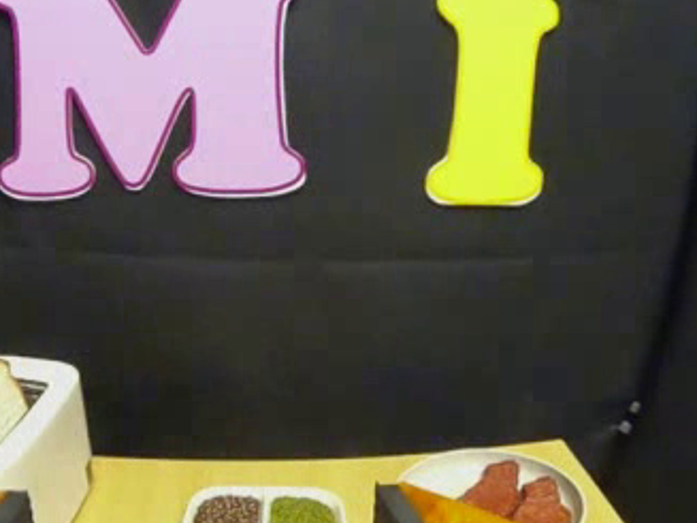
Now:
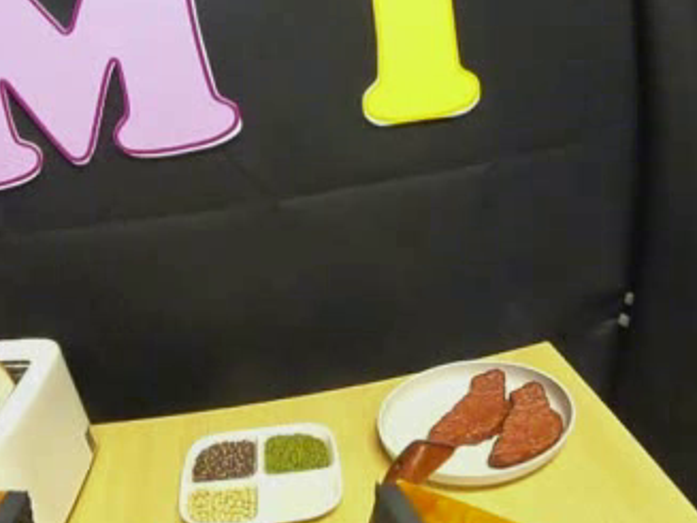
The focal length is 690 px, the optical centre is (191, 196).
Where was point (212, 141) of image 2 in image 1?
[271, 191]
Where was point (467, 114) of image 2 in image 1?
[525, 206]
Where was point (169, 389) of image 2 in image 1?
[179, 435]
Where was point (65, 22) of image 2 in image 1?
[147, 41]
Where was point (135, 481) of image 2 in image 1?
[132, 522]
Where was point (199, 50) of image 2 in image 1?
[277, 95]
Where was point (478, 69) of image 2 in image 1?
[544, 163]
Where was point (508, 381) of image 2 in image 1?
[521, 473]
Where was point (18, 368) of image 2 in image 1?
[34, 389]
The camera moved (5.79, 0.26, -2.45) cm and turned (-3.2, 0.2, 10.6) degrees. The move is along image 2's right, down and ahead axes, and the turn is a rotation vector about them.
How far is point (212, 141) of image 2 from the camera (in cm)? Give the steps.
Match in image 1: (271, 191)
Lens distortion: too large to triangulate
Depth ~ 81.4 cm
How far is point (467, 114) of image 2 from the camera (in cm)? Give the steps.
Match in image 1: (525, 206)
Lens distortion: too large to triangulate
Depth ~ 82.0 cm
